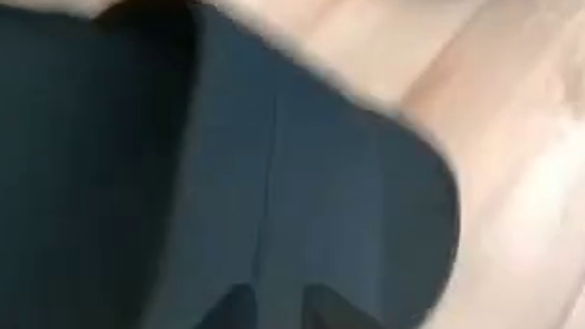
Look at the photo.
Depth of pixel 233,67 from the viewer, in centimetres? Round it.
15 cm
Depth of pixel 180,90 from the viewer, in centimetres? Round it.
18 cm
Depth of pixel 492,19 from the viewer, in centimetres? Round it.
32 cm
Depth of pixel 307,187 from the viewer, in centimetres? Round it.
16 cm
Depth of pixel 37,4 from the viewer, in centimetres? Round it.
18 cm
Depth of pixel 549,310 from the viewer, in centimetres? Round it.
30 cm
